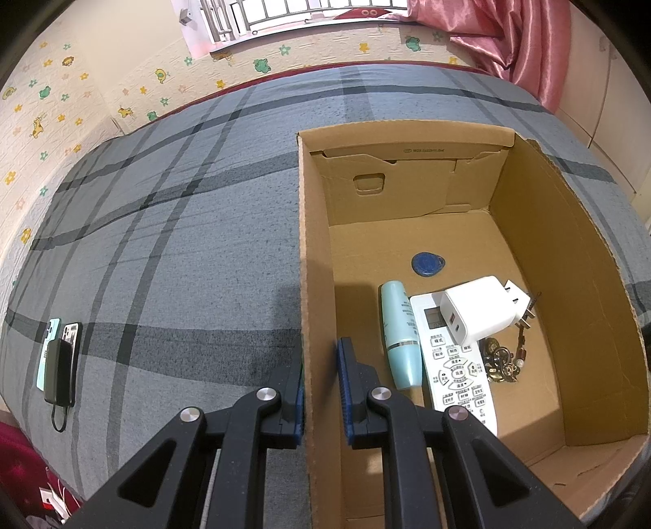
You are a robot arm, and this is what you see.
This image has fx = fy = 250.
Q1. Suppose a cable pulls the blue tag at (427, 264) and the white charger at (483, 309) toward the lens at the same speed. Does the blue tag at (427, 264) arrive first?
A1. no

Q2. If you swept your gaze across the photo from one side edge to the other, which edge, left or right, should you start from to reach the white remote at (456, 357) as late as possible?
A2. left

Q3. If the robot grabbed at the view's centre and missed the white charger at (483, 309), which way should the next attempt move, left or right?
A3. right

